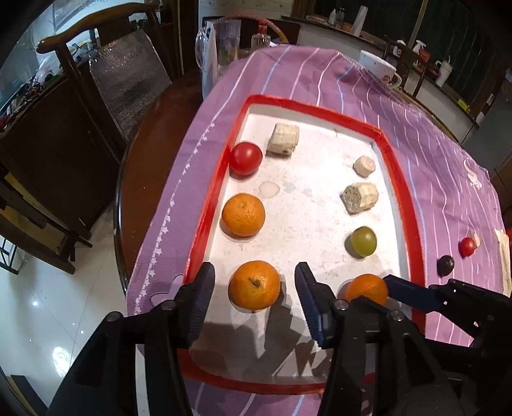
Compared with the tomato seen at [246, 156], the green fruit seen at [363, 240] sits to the right in the photo.
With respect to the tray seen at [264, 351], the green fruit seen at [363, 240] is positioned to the right in the frame.
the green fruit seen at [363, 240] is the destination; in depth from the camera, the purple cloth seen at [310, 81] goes closer
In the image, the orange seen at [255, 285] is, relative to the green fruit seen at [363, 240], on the left.
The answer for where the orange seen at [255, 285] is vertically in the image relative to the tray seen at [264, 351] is up.
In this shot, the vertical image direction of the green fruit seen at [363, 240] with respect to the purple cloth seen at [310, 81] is down.
